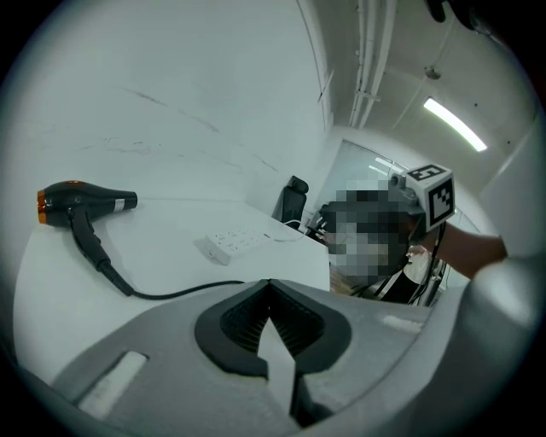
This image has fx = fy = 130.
Q1. How long would a straight line from pixel (353,131) to pixel (328,168) be, in centimetres? No need to be exact.
A1. 97 cm

Q2. How long would a straight line from pixel (199,114) to pixel (304,101) be, in centimetres? No need to be exact.
A2. 98 cm

Q3. How long would a straight line from pixel (298,148) to pixel (271,113) be, in centimetres? No need to be exact.
A3. 64 cm

Q4. Which one's further back, pixel (304,101) or pixel (199,114)?
A4. pixel (304,101)

